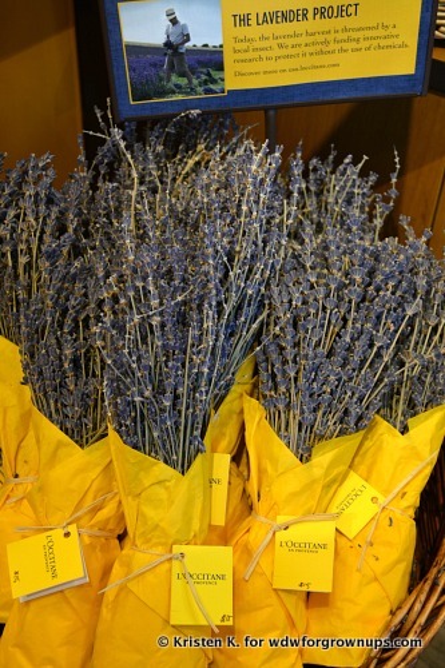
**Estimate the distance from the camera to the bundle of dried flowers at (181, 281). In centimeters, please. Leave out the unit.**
72.4

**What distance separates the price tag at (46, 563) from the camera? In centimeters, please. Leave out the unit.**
73.6

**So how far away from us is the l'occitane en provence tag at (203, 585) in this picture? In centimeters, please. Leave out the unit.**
72.2

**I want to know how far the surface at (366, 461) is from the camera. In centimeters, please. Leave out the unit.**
77.6

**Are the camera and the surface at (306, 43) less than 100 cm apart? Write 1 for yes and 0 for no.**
1

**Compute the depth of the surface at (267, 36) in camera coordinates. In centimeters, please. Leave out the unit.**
78.6

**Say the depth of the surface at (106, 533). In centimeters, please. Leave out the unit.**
76.6

